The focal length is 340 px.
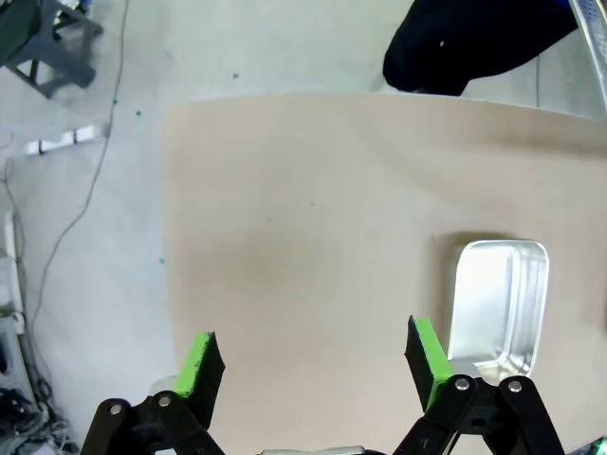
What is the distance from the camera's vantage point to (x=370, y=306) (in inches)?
15.44

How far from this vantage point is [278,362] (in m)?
0.397

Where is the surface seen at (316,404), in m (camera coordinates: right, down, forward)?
(0.015, 0.217, 0.400)

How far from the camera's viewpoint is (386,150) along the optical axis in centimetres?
38.2

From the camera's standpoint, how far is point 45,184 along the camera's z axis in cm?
121.7

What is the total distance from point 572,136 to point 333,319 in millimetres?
430

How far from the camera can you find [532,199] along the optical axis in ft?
1.261

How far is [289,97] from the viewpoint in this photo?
1.243 feet

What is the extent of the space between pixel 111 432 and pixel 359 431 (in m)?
0.410

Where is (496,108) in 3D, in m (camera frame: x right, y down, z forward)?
(0.248, -0.161, 0.377)

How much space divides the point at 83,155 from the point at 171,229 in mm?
1184

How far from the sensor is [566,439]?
16.11 inches

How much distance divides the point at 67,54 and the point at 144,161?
63.8cm

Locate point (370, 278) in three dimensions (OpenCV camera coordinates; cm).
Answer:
(7.6, 5.2, 39.0)

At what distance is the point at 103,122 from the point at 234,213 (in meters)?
1.230

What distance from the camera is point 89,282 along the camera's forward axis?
1218 millimetres

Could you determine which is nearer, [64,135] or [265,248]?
[265,248]

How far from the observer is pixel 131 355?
1229 mm

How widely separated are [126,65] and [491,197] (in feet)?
4.872

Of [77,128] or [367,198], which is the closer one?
[367,198]

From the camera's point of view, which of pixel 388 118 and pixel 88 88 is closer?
pixel 388 118
